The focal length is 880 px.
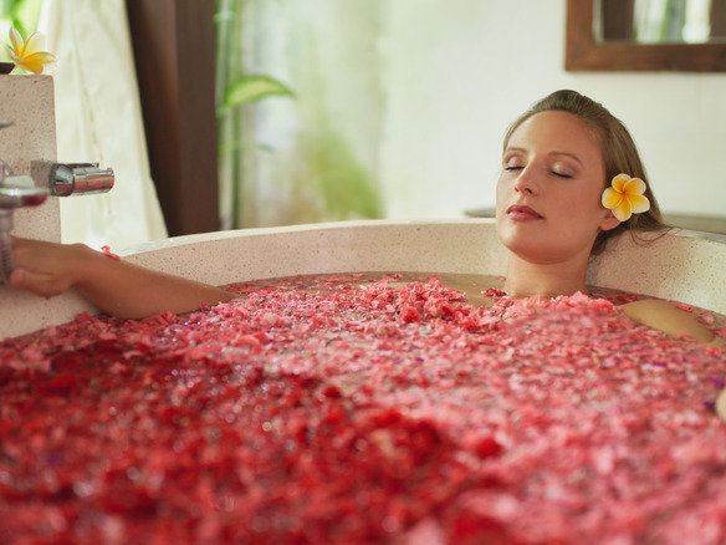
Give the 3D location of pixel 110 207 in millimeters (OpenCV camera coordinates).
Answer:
(-816, -210, 2838)

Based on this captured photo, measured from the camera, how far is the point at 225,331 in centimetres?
134

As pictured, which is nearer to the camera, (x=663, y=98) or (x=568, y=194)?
(x=568, y=194)

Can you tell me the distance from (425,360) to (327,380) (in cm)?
17

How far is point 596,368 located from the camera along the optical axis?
121cm

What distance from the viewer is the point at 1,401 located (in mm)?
1059

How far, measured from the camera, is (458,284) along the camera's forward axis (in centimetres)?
182

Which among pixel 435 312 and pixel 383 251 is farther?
pixel 383 251

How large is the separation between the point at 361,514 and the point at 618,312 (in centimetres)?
86

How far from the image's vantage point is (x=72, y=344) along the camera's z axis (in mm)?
1286

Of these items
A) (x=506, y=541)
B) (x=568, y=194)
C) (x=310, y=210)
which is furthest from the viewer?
(x=310, y=210)

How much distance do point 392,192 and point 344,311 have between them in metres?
2.20

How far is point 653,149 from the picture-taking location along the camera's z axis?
2.87 m

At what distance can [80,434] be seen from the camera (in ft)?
3.16

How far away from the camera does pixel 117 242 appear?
9.40 ft

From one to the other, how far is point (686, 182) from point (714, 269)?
51.0 inches

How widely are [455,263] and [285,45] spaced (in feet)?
6.84

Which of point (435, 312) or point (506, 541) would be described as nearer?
point (506, 541)

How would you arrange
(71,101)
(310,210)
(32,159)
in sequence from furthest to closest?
(310,210)
(71,101)
(32,159)

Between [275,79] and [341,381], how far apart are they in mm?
2730

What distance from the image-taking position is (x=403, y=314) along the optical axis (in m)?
1.46

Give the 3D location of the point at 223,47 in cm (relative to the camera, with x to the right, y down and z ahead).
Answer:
(-57, -92, 360)

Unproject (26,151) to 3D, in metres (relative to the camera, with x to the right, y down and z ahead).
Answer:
(-0.52, -0.19, 1.36)
